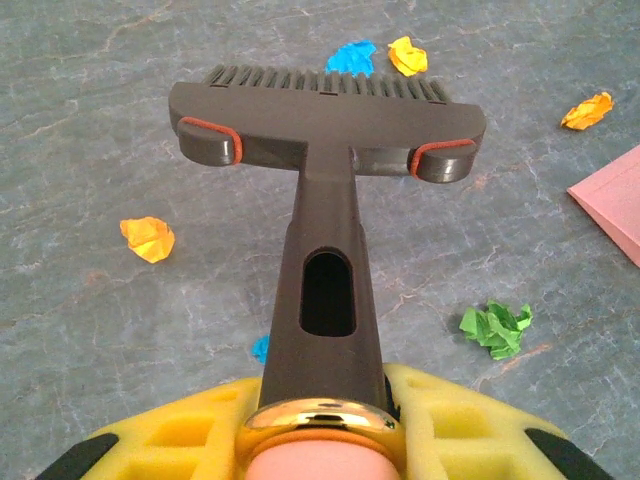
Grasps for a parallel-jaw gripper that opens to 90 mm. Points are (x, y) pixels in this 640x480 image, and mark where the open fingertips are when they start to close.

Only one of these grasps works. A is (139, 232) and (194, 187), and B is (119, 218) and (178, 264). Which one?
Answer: B

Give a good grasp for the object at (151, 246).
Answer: [[127, 262], [179, 221]]

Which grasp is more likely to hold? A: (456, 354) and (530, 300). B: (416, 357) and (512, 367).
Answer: A

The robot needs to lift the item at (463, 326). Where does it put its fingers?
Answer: [[480, 372], [502, 286]]

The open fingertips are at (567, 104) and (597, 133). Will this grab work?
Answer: Yes

